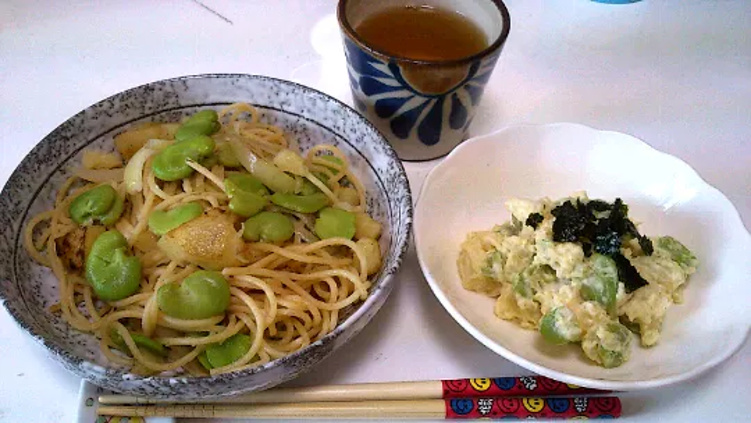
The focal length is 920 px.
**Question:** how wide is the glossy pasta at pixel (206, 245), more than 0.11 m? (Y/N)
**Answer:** Y.

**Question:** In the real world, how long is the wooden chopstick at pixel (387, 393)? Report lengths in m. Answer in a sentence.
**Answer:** The longest side of the wooden chopstick at pixel (387, 393) is approximately 0.222 m.

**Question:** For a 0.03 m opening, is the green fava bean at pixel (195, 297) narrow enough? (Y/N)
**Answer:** Y.

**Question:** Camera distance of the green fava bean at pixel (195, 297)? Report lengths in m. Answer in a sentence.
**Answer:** The estimated depth of the green fava bean at pixel (195, 297) from the camera is 0.400 m.

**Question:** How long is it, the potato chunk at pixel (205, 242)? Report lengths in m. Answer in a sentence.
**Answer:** The estimate for the length of the potato chunk at pixel (205, 242) is 0.037 m.

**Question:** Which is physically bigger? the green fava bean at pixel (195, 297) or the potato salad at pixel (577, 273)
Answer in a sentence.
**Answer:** Between the green fava bean at pixel (195, 297) and the potato salad at pixel (577, 273), the one that would be longer end to end is the potato salad.

